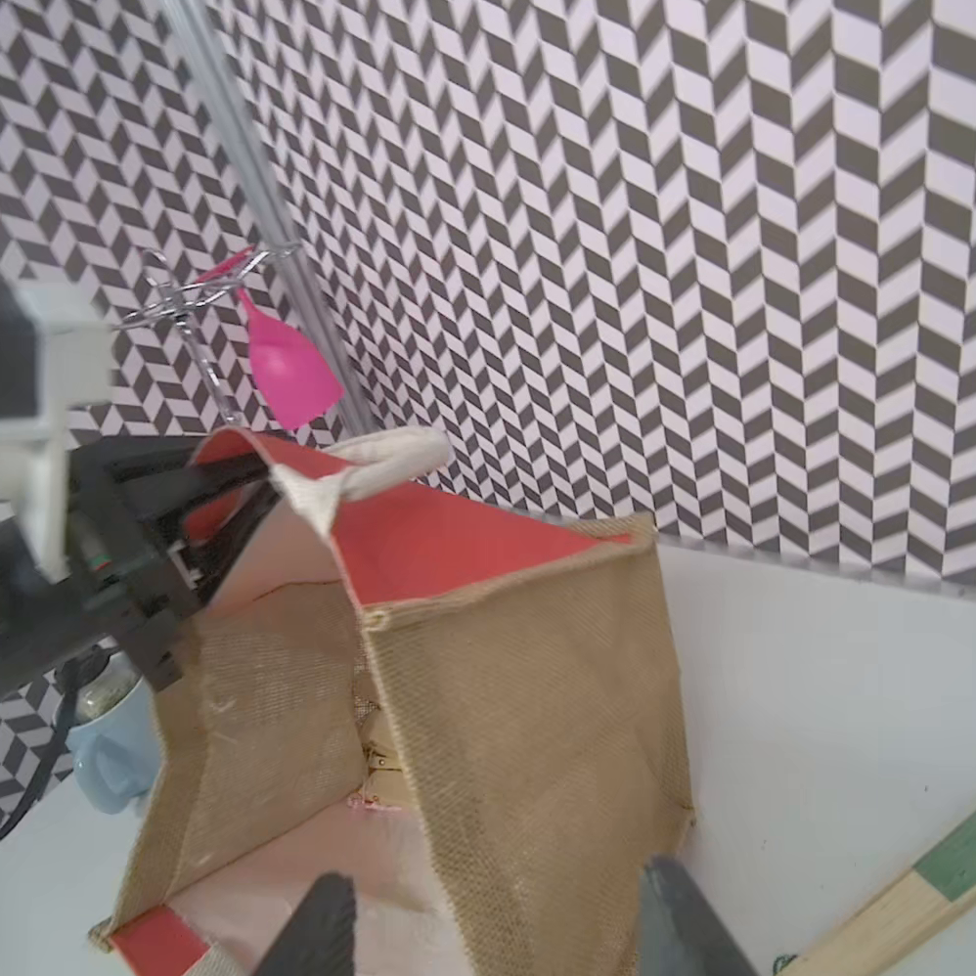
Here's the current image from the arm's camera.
Query: If the photo were flipped vertically, which side would the green-tipped fan at (943, 889) be on, right or left?
Result: right
Query: A vertical line starts at the photo's centre and slides sideways. To reach a side edge without ever crossing the green-tipped fan at (943, 889), which way should it slide, right or left?
Result: left
